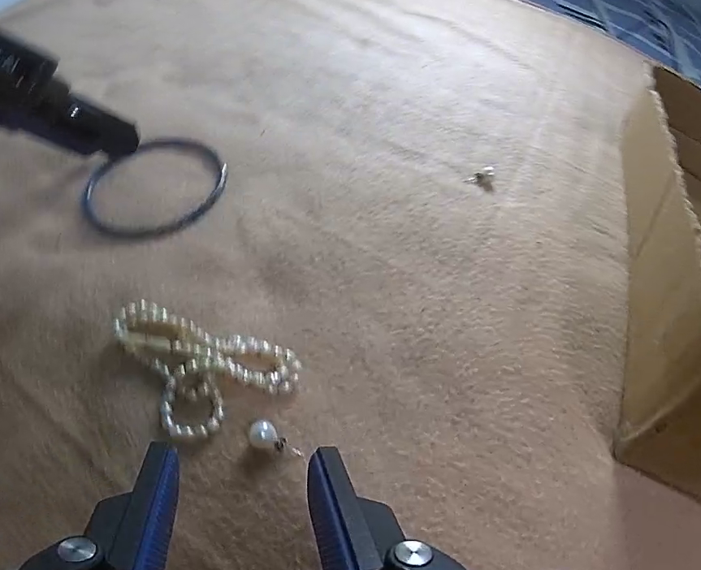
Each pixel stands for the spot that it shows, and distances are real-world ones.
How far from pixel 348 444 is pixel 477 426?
0.047 m

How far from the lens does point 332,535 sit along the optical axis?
90 millimetres

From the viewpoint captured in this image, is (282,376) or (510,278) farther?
(510,278)

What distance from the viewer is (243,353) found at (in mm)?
173

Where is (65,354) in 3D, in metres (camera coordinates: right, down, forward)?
(-0.106, 0.025, 0.165)

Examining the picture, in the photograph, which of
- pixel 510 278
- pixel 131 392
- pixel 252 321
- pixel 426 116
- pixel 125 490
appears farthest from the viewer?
pixel 426 116

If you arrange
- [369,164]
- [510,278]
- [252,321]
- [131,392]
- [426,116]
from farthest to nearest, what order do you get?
1. [426,116]
2. [369,164]
3. [510,278]
4. [252,321]
5. [131,392]

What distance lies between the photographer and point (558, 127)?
12.19 inches

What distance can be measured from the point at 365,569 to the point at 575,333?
6.25 inches

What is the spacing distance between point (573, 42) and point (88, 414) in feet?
1.691

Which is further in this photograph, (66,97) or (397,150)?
(397,150)

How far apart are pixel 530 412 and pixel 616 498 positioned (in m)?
0.050

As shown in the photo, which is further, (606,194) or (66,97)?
(606,194)

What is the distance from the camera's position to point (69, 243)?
0.199 metres

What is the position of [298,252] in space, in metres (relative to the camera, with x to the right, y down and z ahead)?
(-0.021, -0.013, 0.208)

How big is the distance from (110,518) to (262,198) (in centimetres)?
17.0

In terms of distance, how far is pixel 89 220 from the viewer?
0.685ft

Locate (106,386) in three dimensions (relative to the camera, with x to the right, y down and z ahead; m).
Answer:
(-0.085, 0.036, 0.160)

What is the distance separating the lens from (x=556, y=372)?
0.187 metres

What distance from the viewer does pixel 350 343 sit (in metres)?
0.183

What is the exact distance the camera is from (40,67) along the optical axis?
0.136 m

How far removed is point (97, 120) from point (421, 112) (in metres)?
0.186

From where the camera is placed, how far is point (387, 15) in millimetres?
397
